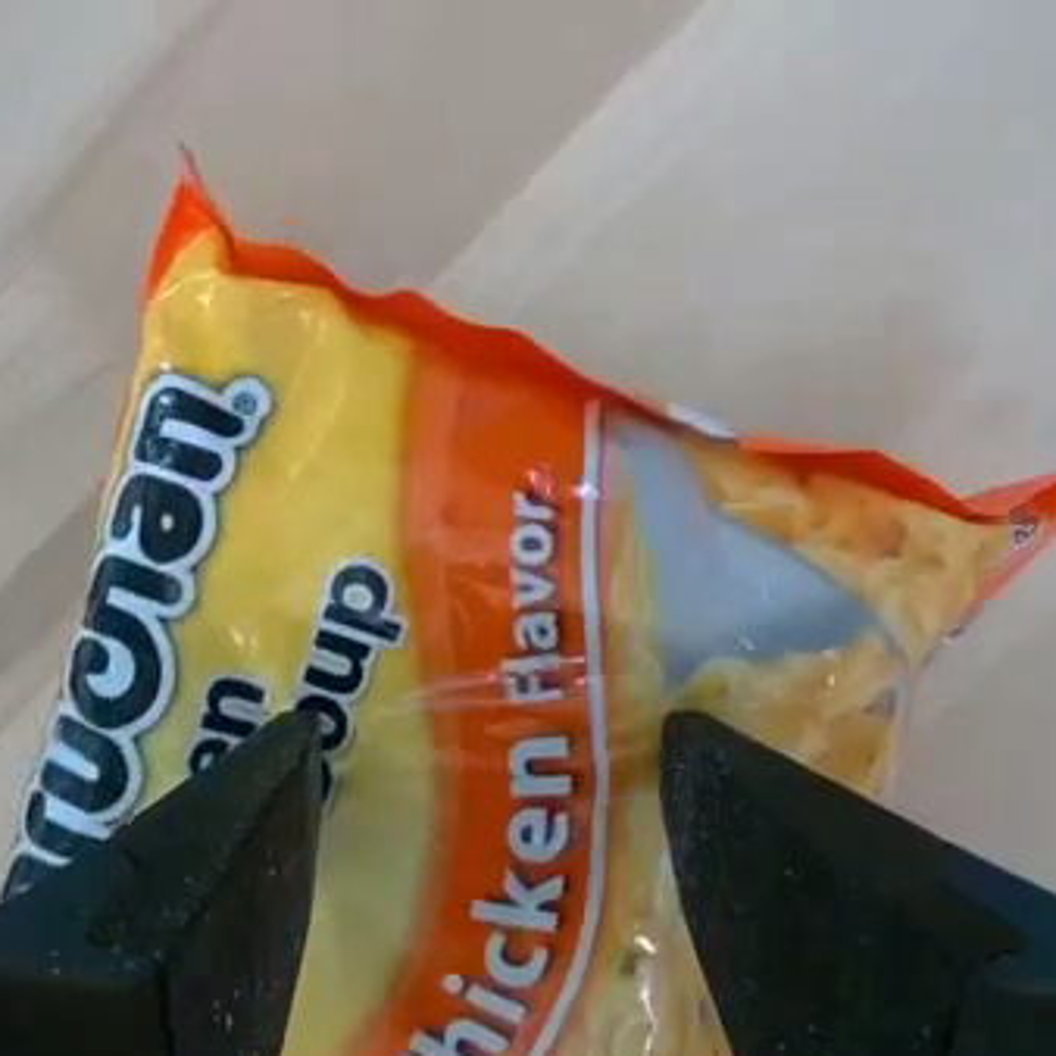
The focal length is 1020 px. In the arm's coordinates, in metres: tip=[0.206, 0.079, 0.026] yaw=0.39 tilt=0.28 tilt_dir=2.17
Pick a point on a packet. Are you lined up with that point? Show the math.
Packet: at (442, 548)
Where the gripper would land: (486, 749)
Offset right in the picture ~ -0.004 m
Offset up in the picture ~ 0.021 m
Picture right, in the arm's axes = (cos(yaw), sin(yaw)) = (cos(0.39), sin(0.39)) = (0.925, 0.380)
Picture up, in the arm's axes = (-sin(yaw), cos(yaw)) = (-0.380, 0.925)
Move = offset right * picture right + offset up * picture up = -0.004 * (0.925, 0.380) + 0.021 * (-0.380, 0.925) = (-0.012, 0.018) m
Goal = tip + move = (0.206, 0.079) + (-0.012, 0.018) = (0.194, 0.097) m
Length of the move = sqrt((-0.012)**2 + 0.018**2) = 0.022 m
Lined up (within 0.02 m)? 0.022 >= 0.02, so no
